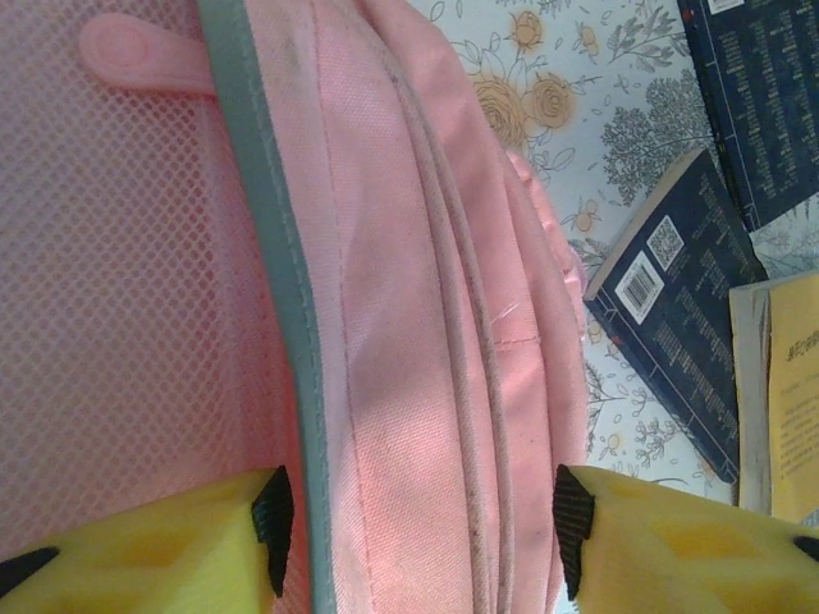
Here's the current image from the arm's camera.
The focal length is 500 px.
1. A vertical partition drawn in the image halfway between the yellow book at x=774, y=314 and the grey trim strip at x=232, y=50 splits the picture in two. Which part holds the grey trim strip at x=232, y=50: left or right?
left
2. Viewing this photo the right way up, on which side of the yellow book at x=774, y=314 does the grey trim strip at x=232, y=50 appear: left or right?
left
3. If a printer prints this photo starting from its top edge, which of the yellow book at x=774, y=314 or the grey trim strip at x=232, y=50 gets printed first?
the grey trim strip
